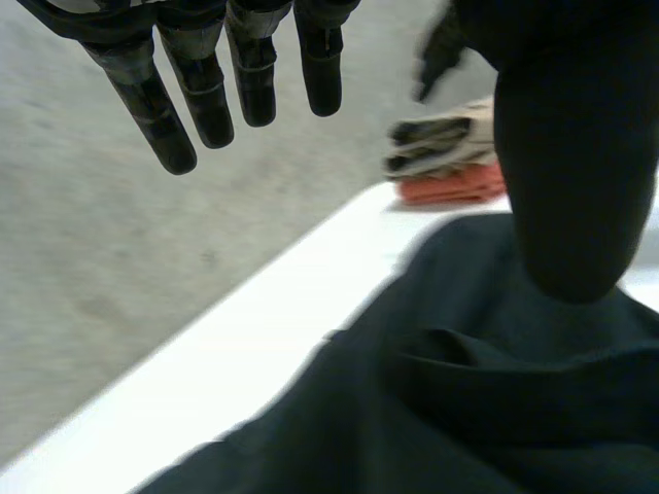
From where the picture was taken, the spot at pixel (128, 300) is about 60.2 cm away.
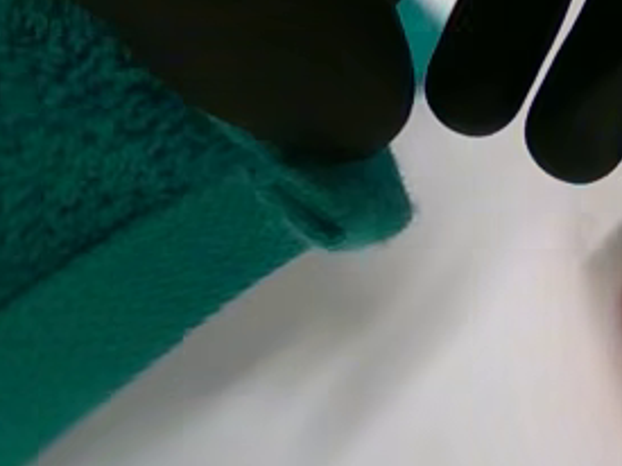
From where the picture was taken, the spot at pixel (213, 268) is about 20.5 cm away.
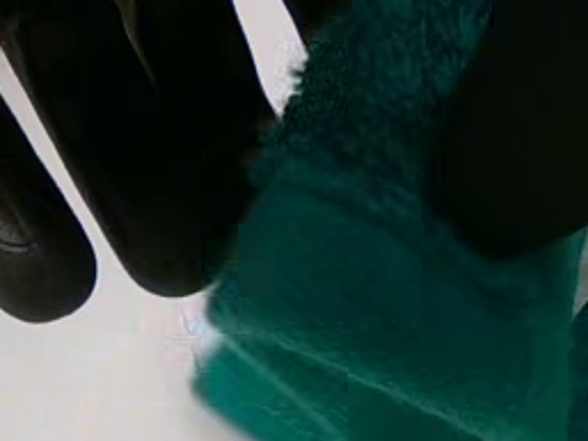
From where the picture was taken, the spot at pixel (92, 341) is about 33.9 cm away.
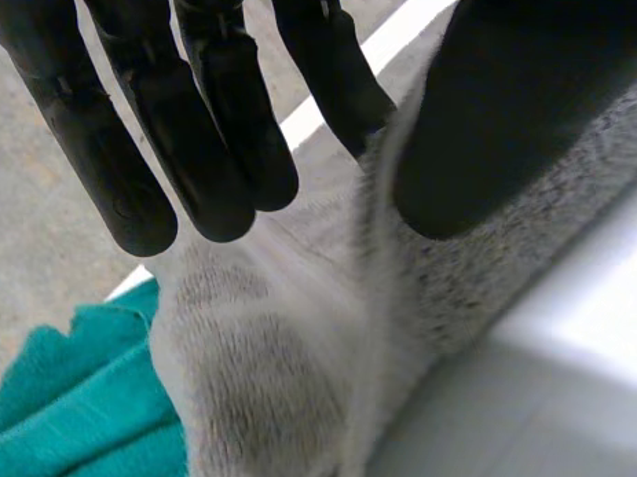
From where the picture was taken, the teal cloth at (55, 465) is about 21.1 cm away.
